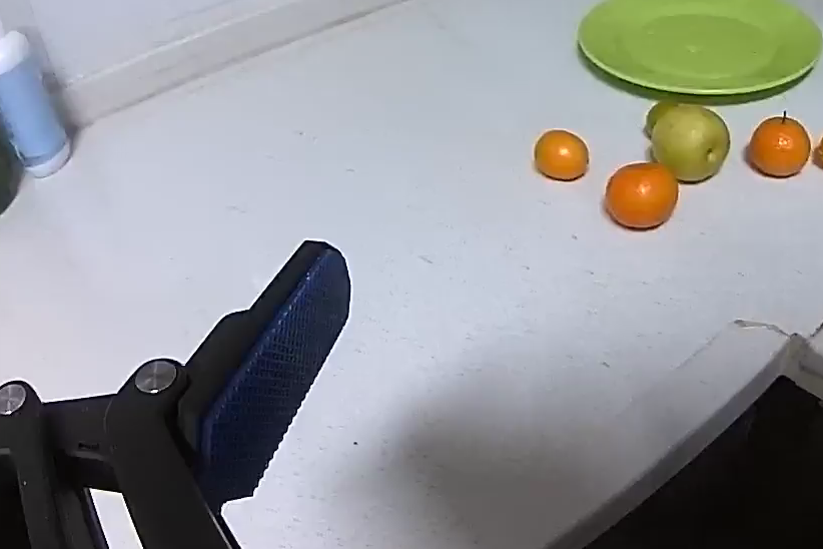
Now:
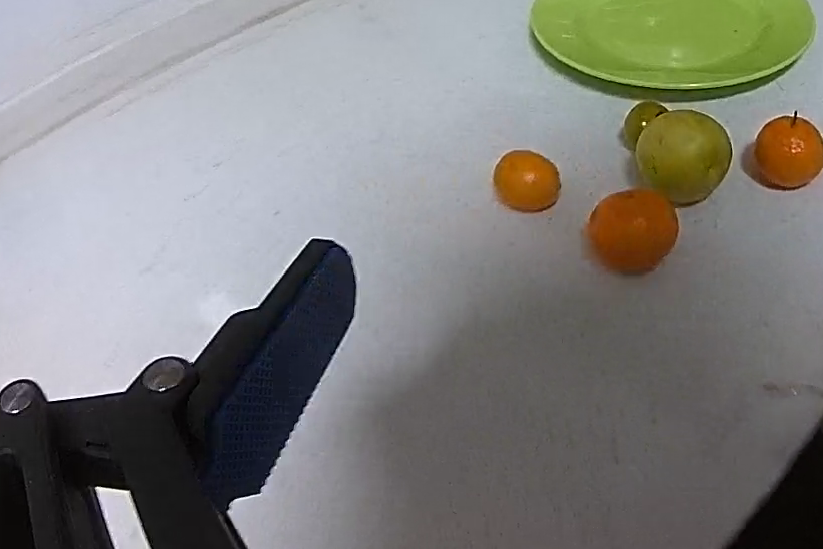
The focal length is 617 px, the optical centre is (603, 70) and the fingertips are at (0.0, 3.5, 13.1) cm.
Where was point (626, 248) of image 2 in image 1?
[634, 209]
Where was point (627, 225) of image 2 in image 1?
[636, 190]
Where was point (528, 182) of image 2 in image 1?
[562, 156]
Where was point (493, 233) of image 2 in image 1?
[529, 195]
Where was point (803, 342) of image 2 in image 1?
[772, 292]
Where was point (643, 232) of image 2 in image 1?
[648, 196]
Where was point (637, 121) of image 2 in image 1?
[655, 115]
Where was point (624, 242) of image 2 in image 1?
[632, 204]
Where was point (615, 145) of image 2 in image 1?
[640, 136]
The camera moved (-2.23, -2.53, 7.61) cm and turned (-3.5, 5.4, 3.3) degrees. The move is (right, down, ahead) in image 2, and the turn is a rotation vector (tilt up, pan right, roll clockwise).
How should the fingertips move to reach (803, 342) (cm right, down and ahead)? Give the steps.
In image 1: (772, 292)
Lens distortion: too large to triangulate
Depth by eye ~ 24.6 cm
Right of the camera ~ 9.0 cm
Down from the camera ~ 12.1 cm
From the fingertips = (right, down, depth) - fingertips = (9.0, 12.1, 24.6) - (0.0, 3.5, 13.1) = (9.0, 8.6, 11.5) cm
Between the fingers? no
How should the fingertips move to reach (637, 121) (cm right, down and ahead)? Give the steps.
In image 1: (655, 115)
Lens distortion: small
Corrected for the turn = (655, 115) rotated by (3.5, -5.4, -3.3) degrees = (598, 76)
Parallax in y = 76 - 121 = -45 px
Pixels from centre = 76 - 70 = 6 px
Depth = (focal length * move down - pixels from centre * move ahead) / parallax = (617 * (-2.53) - 6 * 7.61) / (-45) = (-1561.01 - 45.66) / (-45) = -1606.67 / (-45) = 35.7 cm
Right of the camera = (x - centre x) * depth / focal length = (637 - 603) * 35.7 / 617 = 2.0 cm
Down from the camera = (y - centre y) * depth / focal length = (121 - 70) * 35.7 / 617 = 3.0 cm
From the fingertips = (right, down, depth) - fingertips = (2.0, 3.0, 35.7) - (0.0, 3.5, 13.1) = (2.0, -0.5, 22.6) cm
Between the fingers? no
